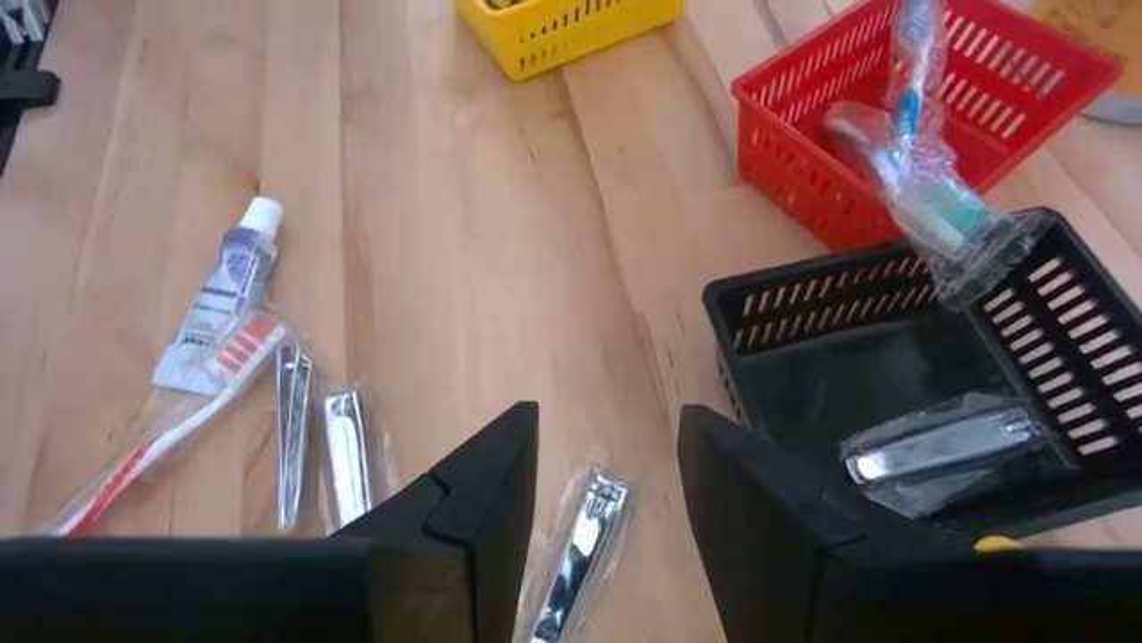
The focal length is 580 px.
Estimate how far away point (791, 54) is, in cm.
27.4
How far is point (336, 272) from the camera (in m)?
0.296
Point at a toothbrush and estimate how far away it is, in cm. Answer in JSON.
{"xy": [239, 358], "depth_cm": 26.8}
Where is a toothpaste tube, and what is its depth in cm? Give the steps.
Location: (232, 293)
Endpoints: (183, 389), (276, 204)
Apparent size = √((276 − 183)² + (389 − 204)²) = 207 px
Actual size ≈ 10.1 cm
Depth = focal length × actual size / apparent size = 580 × 10.1 / 207 = 28.3 cm
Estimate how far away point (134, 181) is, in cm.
32.8
